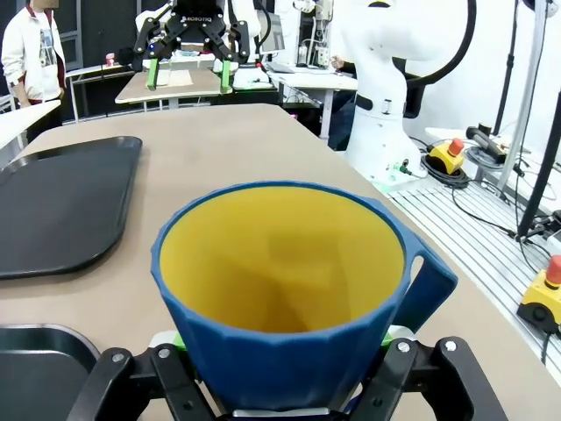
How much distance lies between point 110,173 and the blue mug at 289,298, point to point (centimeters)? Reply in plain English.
Going straight from point 110,173 to the blue mug at 289,298 covers 36.0 centimeters.
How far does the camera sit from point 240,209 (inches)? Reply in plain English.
The distance between the lens and point 240,209 is 5.0 inches.
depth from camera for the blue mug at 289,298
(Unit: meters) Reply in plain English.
In camera coordinates, the blue mug at 289,298 has a depth of 0.144 meters.
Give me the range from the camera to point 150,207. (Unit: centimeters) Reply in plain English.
The distance between the lens and point 150,207 is 33.0 centimeters.
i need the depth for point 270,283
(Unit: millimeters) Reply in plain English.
Along the camera's viewing axis, point 270,283 is 141 millimeters out.
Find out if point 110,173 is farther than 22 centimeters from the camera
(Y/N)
Y.
